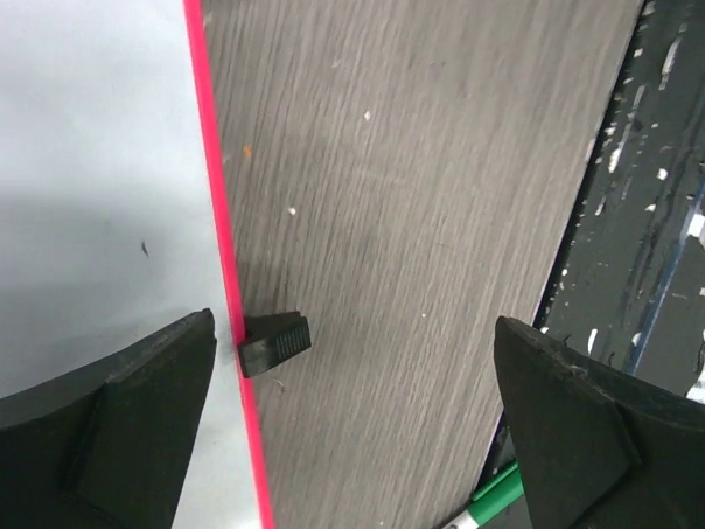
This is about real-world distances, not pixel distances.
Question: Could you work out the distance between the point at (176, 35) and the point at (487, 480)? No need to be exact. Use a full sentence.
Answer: Measured point to point, the point at (176, 35) and the point at (487, 480) are 25 centimeters apart.

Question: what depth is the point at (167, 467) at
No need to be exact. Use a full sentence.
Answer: From the viewpoint of this photo, the point at (167, 467) is 11 centimeters away.

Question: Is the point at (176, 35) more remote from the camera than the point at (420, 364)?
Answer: nope

